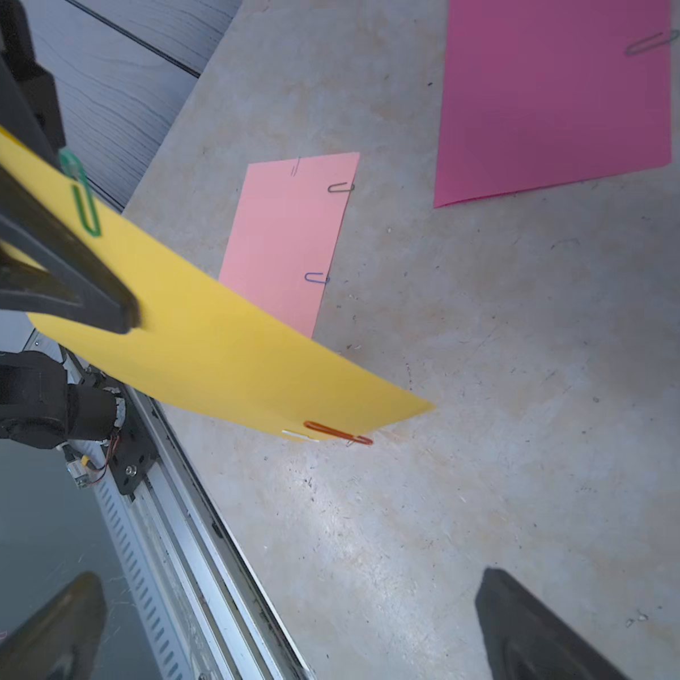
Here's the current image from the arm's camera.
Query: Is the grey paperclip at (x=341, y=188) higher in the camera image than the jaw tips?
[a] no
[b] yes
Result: [b]
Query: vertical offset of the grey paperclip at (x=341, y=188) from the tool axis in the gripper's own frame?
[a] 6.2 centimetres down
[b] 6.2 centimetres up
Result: [b]
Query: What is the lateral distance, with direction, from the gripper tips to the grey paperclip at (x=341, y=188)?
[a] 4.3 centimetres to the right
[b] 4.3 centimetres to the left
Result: [a]
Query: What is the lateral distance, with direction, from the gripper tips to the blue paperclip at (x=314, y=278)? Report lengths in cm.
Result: 1.7 centimetres to the right
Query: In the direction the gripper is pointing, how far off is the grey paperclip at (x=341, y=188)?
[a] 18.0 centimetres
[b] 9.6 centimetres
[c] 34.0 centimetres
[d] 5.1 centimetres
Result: [c]
